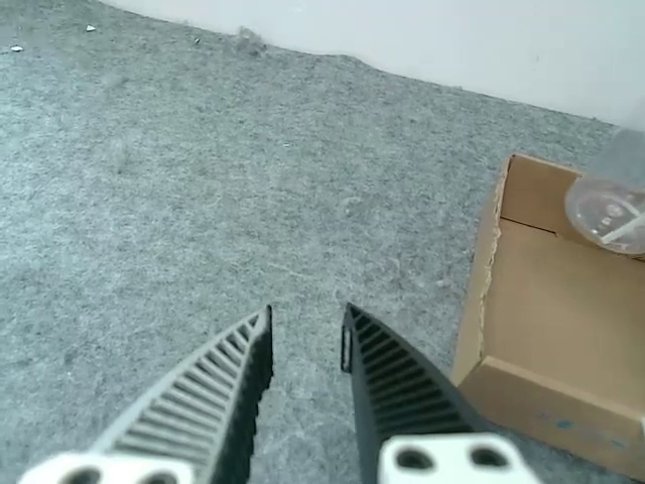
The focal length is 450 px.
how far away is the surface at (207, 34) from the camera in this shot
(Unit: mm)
about 383 mm
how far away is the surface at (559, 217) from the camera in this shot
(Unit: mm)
about 292 mm
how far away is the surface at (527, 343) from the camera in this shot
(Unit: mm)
about 252 mm
